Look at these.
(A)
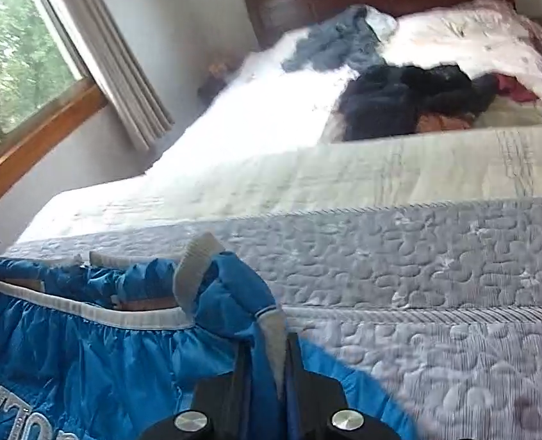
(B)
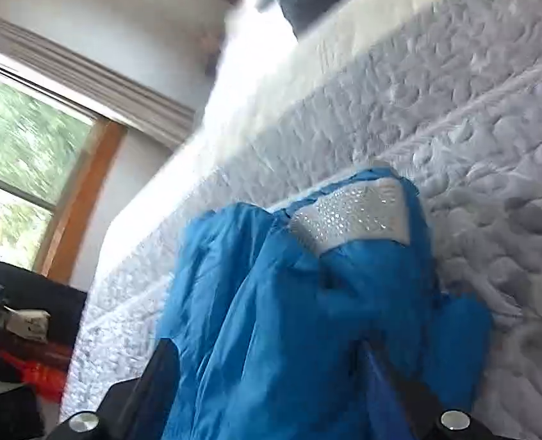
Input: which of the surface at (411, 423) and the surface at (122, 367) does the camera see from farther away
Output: the surface at (122, 367)
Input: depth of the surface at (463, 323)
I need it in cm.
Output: 17 centimetres
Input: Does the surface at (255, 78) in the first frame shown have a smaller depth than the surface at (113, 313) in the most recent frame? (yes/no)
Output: no
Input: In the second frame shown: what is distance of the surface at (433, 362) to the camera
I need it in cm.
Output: 17 centimetres
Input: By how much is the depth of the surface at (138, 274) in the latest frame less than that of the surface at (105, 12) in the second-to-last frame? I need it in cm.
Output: 128 centimetres
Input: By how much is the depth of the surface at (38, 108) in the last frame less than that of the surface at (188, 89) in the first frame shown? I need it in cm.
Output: 82 centimetres
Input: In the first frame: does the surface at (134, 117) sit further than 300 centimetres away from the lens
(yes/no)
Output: no
